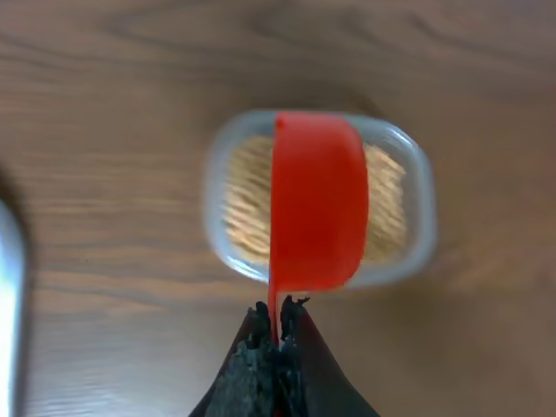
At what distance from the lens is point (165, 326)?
295mm

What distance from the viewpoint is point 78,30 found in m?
0.320

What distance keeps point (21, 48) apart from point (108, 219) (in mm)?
165

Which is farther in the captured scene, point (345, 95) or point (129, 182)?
point (345, 95)

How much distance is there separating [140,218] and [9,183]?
104 mm

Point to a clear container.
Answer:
(409, 209)

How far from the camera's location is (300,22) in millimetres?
372

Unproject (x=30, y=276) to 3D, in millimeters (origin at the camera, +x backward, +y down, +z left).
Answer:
(-277, 51, 187)

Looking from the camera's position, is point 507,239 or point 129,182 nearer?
point 129,182

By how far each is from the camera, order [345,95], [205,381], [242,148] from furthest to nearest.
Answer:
[345,95]
[205,381]
[242,148]

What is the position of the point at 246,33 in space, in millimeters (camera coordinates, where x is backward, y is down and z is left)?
(-356, -168, 30)

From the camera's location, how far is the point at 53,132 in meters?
0.301

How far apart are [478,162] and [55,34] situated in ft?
1.372

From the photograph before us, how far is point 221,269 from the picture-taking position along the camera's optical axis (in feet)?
1.024

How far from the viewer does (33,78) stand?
30.5cm

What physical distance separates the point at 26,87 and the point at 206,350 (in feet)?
0.861

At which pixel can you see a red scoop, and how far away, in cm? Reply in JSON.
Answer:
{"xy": [319, 197], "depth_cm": 9.9}

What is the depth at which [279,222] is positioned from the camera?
3.80 inches

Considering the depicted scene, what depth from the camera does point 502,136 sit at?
402 millimetres
